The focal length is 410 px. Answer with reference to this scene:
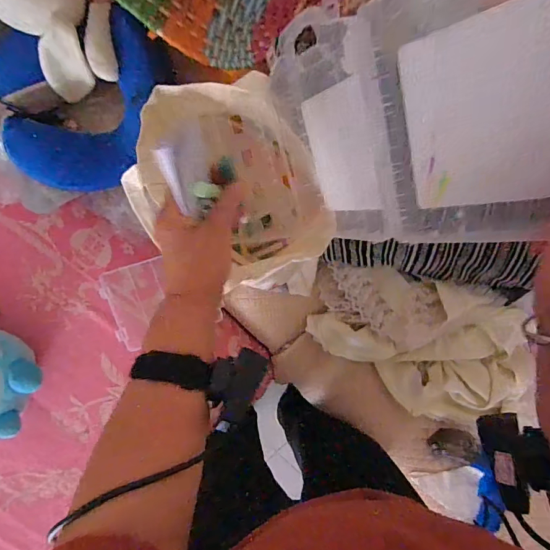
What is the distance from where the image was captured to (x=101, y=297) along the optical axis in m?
0.74

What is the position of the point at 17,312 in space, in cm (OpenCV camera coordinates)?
(-44.6, 7.1, 73.3)

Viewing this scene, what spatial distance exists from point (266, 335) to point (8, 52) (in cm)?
61.4

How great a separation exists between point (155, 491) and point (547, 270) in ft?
1.04

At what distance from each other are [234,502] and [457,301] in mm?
575

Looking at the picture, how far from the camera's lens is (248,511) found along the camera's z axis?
773mm

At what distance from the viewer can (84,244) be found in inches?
29.43

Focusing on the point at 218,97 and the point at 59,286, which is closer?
the point at 218,97

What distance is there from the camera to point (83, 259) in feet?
2.45

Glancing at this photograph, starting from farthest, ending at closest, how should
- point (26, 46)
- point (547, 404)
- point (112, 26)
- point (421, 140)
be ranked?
point (26, 46) → point (112, 26) → point (421, 140) → point (547, 404)

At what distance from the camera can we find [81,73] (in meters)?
0.64

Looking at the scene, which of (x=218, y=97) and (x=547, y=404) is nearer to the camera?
(x=547, y=404)

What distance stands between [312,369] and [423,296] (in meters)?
0.26

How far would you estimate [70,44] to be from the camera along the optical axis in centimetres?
60.6

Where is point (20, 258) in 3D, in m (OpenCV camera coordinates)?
(-0.433, -0.021, 0.732)

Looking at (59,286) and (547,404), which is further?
(59,286)

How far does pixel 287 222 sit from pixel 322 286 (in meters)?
0.30

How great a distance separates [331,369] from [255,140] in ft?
1.52

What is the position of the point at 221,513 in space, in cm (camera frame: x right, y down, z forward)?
(-10.2, 46.6, 75.0)

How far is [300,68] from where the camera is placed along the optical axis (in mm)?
419

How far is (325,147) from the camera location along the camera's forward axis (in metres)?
0.43

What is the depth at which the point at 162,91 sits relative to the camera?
1.573 ft

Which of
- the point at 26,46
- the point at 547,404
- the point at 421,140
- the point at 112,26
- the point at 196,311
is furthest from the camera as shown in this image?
the point at 26,46
